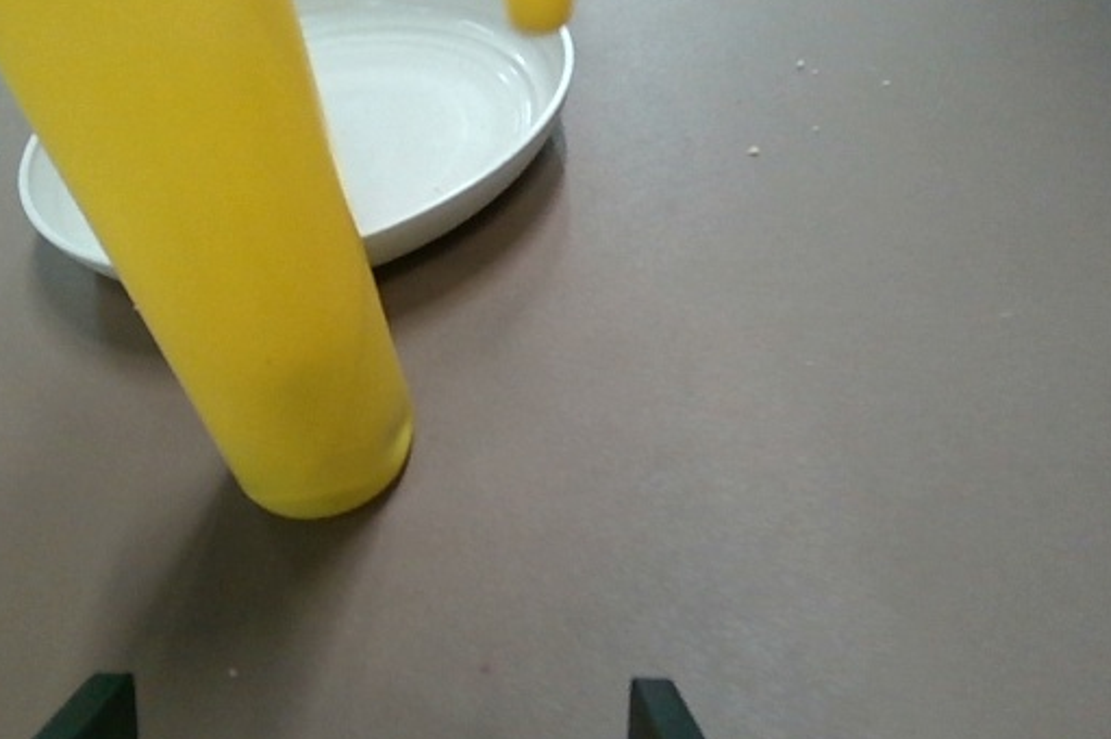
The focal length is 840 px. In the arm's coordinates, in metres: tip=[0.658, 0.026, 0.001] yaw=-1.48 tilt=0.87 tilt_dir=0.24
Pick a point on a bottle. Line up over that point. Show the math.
Bottle: pixel (214, 192)
Spot straight below the gripper: (395, 704)
Offset right in the picture ≈ -0.009 m
Offset up in the picture ≈ 0.045 m
Picture right, in the arm's axes = (cos(yaw), sin(yaw)) = (cos(-1.48), sin(-1.48)) = (0.091, -0.996)
Picture up, in the arm's axes = (-sin(yaw), cos(yaw)) = (0.996, 0.091)
Move = offset right · picture right + offset up · picture up = -0.009 · (0.091, -0.996) + 0.045 · (0.996, 0.091) = (0.044, 0.013) m
New position = tip + move = (0.658, 0.026) + (0.044, 0.013) = (0.702, 0.039) m
Length of the move = √(0.044² + 0.013²) = 0.046 m
Lined up before the move (within 0.02 m)? 0.046 ≥ 0.02, so no
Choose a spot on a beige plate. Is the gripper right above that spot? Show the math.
Beige plate: pixel (398, 105)
Spot straight below the gripper: (395, 704)
Offset right in the picture ≈ -0.004 m
Offset up in the picture ≈ 0.227 m
Picture right, in the arm's axes = (cos(yaw), sin(yaw)) = (cos(-1.48), sin(-1.48)) = (0.091, -0.996)
Picture up, in the arm's axes = (-sin(yaw), cos(yaw)) = (0.996, 0.091)
Move = offset right · picture right + offset up · picture up = -0.004 · (0.091, -0.996) + 0.227 · (0.996, 0.091) = (0.226, 0.025) m
New position = tip + move = (0.658, 0.026) + (0.226, 0.025) = (0.884, 0.051) m
Length of the move = √(0.226² + 0.025²) = 0.227 m
Lined up (within 0.02 m)? 0.227 ≥ 0.02, so no
